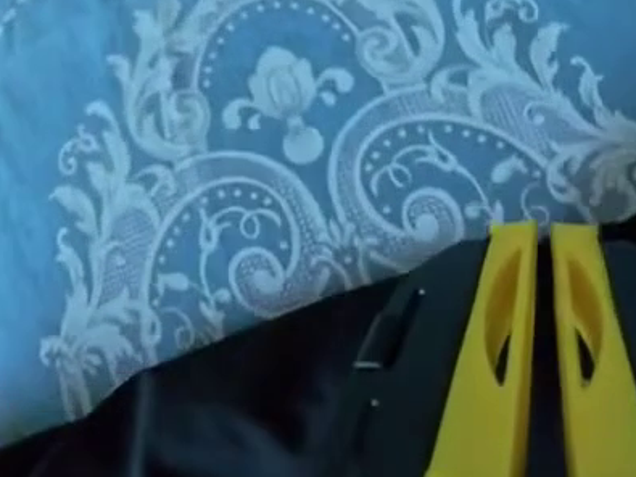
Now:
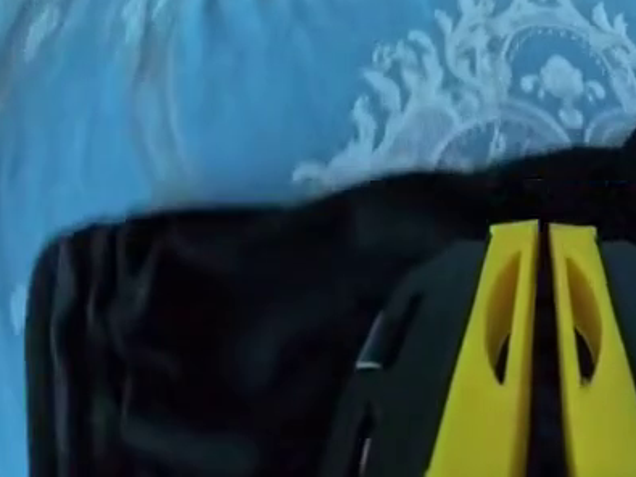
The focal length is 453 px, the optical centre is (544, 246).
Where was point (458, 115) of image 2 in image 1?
[155, 208]
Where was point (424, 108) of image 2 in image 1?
[118, 215]
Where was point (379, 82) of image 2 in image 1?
[70, 199]
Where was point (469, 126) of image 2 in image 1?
[170, 220]
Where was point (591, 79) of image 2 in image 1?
[328, 65]
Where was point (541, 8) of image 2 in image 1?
out of view
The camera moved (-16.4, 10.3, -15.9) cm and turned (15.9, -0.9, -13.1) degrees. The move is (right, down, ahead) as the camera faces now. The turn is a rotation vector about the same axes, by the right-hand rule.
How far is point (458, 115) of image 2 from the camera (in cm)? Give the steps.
In image 1: (155, 208)
Lens distortion: too large to triangulate
Estimated depth ≈ 39.9 cm
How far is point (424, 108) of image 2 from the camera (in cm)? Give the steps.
In image 1: (118, 215)
Lens distortion: too large to triangulate
Estimated depth ≈ 39.1 cm
